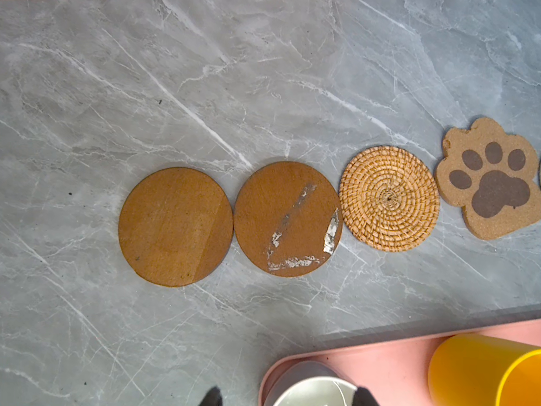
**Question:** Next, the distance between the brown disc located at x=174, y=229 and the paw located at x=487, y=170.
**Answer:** 33.1 centimetres

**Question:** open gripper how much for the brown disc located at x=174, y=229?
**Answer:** 10.8 centimetres

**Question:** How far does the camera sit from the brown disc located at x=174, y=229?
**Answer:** 30.2 centimetres

